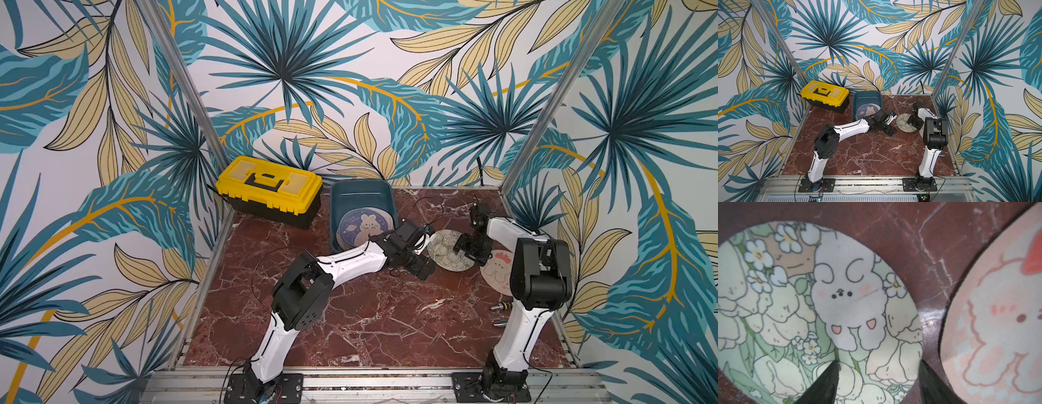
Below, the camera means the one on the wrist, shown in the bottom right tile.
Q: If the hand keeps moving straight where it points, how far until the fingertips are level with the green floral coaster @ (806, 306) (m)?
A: 0.008 meters in the pointing direction.
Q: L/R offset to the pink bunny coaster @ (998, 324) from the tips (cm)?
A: I'd say 8.4 centimeters to the right.
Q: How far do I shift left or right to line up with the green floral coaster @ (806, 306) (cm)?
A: Something like 5.2 centimeters to the left.
